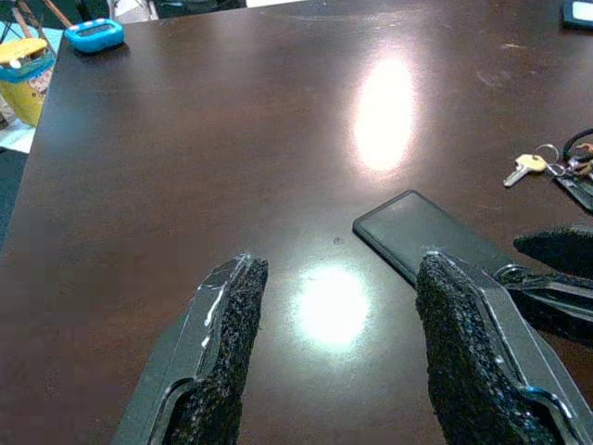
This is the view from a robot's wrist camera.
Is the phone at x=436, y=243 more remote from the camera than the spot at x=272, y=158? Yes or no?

No.

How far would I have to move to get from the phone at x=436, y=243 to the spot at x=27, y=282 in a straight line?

About 26.8 centimetres.

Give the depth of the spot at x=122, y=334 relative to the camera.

About 21.6 centimetres.

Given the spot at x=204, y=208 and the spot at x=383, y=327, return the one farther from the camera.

The spot at x=204, y=208.

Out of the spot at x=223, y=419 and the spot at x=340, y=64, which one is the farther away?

The spot at x=340, y=64.

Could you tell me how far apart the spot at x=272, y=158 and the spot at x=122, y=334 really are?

About 17.9 centimetres.

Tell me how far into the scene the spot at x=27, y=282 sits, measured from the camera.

About 24.3 centimetres.

